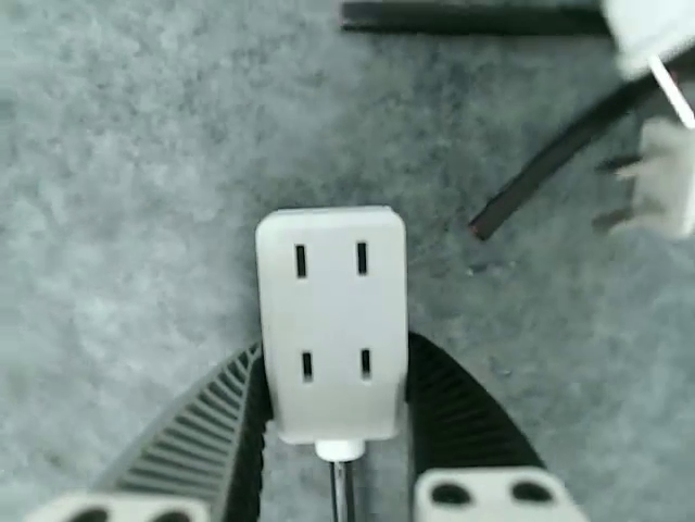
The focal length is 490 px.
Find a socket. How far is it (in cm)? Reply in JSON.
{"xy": [332, 294], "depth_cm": 9.3}
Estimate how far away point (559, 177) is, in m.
0.099
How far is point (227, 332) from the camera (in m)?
0.113
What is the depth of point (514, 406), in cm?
11.8
